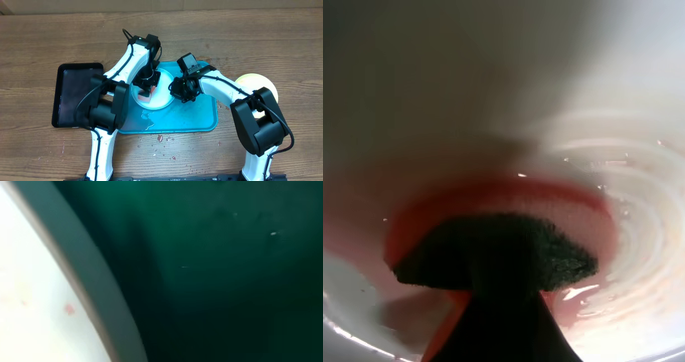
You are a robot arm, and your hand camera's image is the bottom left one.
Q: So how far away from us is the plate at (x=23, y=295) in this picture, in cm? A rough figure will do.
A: ~10 cm.
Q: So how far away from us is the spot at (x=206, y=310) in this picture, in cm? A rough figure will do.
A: ~8 cm.
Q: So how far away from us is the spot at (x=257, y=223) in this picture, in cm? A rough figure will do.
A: ~7 cm.
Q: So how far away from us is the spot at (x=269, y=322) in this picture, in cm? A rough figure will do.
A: ~7 cm.
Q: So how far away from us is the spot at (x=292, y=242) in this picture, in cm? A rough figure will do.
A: ~7 cm.
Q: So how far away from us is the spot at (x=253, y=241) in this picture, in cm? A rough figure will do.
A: ~7 cm.
